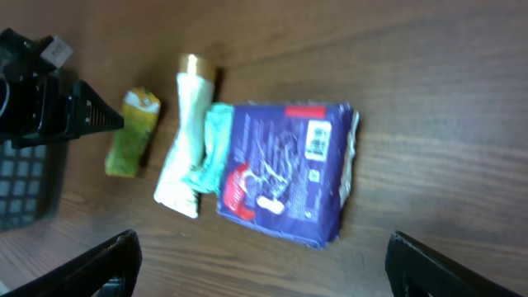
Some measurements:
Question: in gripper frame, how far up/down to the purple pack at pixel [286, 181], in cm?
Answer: 5.9 cm down

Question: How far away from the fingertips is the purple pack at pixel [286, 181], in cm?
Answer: 15.2 cm

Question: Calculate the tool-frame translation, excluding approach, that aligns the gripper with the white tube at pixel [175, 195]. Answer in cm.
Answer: 12.1 cm to the left, then 14.3 cm down

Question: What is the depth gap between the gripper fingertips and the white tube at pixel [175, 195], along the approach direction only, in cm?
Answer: 23.7 cm

